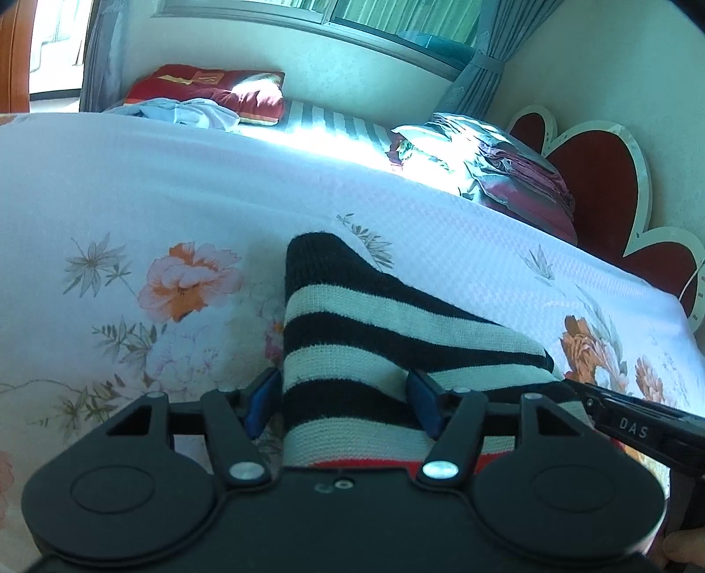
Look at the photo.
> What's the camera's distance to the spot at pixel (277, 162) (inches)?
12.2in, roughly.
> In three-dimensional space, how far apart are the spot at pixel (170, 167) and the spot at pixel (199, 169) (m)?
~0.029m
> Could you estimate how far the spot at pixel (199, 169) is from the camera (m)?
Maybe 0.263m.
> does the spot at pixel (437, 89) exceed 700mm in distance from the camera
yes
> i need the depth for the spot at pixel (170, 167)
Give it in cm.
Depth: 25.3cm.
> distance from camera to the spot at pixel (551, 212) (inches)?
Close to 32.3in.
